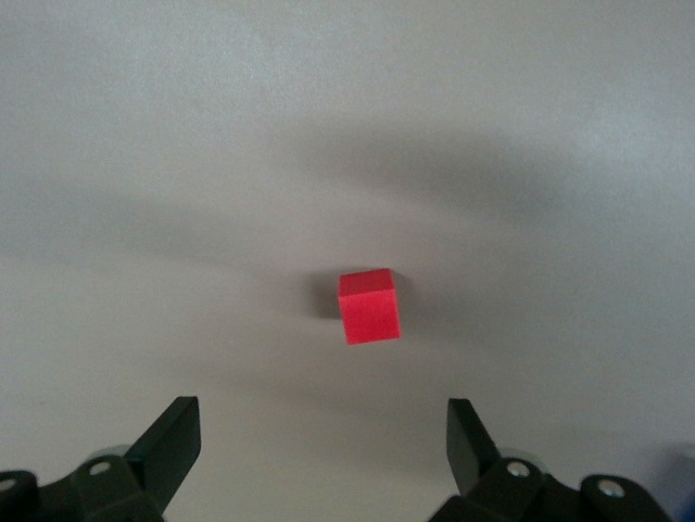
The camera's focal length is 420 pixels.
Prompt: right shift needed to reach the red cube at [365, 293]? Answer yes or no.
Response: yes

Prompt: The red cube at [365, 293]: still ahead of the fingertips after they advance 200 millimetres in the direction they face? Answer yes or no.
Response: no

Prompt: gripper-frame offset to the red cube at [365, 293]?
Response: 18 millimetres to the right, then 40 millimetres up, then 77 millimetres forward

